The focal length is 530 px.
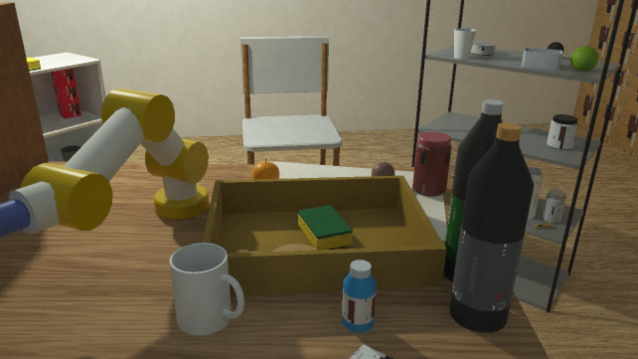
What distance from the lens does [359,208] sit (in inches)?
45.38

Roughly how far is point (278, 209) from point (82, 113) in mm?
1688

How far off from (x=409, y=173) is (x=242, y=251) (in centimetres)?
53.6

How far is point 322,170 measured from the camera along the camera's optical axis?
1353 millimetres

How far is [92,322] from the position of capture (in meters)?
0.81

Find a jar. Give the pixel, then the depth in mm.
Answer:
(431,163), 1184 mm

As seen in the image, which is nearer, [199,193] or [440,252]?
[440,252]

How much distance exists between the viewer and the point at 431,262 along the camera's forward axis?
879 mm

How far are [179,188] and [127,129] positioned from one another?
8.88 inches

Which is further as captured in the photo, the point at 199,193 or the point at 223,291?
the point at 199,193

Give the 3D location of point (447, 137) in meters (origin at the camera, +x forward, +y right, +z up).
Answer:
(1.192, 0.288, 0.093)

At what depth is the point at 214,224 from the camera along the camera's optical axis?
3.148 feet

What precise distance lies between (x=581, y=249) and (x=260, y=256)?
6.729ft

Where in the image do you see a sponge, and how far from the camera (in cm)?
[325,228], 100.1 cm

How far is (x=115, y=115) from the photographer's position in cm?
92.1

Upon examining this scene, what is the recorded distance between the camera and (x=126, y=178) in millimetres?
1298

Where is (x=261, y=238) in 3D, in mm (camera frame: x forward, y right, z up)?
(1036, -112, -115)

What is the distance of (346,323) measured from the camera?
799 millimetres

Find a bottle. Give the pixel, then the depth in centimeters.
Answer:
(359, 297), 76.9 centimeters
